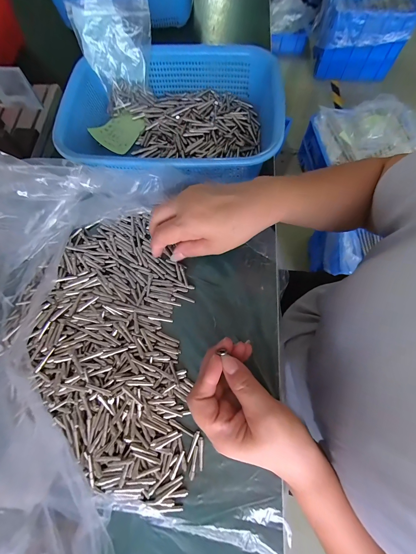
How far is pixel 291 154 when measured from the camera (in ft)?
4.569

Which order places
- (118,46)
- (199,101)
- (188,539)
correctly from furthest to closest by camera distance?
(199,101) > (118,46) > (188,539)

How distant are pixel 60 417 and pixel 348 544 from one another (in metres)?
0.294

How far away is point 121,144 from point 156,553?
47.6 centimetres

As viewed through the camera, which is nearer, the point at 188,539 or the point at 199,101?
the point at 188,539

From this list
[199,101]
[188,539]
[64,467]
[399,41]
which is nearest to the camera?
[188,539]

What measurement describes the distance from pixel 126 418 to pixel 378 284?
290 mm

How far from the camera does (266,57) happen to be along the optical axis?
1.176 feet

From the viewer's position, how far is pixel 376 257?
28.0 centimetres

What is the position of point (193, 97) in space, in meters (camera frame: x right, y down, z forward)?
(-0.022, -0.279, 0.398)

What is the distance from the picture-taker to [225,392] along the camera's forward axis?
0.799 ft

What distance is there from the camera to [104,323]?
29.8cm

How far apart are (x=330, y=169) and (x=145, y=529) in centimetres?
42.9

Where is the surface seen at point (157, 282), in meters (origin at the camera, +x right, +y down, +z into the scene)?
(-0.064, 0.007, 0.324)

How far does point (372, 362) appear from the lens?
0.696ft

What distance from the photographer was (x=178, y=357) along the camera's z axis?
29.5cm

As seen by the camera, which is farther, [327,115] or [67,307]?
[327,115]

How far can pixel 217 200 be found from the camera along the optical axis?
0.254 meters

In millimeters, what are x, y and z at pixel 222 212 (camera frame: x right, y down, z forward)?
(14, -64, 253)

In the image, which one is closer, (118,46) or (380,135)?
(118,46)

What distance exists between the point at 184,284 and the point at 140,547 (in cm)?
24.4

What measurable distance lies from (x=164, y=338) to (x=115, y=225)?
17.0cm

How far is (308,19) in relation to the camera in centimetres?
168.8
